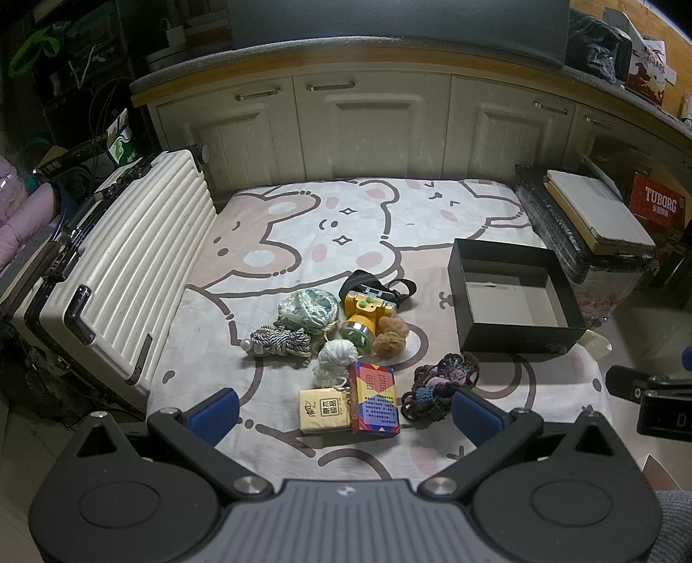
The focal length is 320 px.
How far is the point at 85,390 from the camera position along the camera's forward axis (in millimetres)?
433

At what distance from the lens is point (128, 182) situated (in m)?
0.48

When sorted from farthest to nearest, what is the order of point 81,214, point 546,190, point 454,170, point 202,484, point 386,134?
point 454,170, point 386,134, point 546,190, point 81,214, point 202,484

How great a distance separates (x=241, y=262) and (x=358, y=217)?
0.838 feet

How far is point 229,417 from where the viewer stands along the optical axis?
0.12 metres

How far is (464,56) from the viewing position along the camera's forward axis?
509 millimetres

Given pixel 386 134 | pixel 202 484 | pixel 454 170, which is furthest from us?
pixel 454 170

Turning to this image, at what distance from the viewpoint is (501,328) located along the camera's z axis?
391 mm

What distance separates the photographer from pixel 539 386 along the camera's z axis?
0.40 meters

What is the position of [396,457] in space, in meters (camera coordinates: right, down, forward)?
(0.062, 0.173, 0.363)

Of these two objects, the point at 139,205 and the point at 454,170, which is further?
the point at 454,170

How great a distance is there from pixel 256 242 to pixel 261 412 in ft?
1.17

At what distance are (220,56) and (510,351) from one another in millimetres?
754

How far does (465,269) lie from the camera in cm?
53.8

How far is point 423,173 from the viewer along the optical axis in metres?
0.79

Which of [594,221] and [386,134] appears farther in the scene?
[386,134]

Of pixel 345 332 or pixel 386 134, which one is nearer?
pixel 345 332

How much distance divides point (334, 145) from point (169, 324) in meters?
0.55

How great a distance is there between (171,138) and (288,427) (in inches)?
26.25

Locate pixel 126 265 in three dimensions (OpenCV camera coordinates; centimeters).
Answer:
(-33.5, -7.7, 40.6)

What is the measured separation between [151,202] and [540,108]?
35.20 inches

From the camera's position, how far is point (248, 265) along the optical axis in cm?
58.2

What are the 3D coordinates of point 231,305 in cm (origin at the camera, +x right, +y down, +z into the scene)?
(-19.4, -1.8, 52.5)
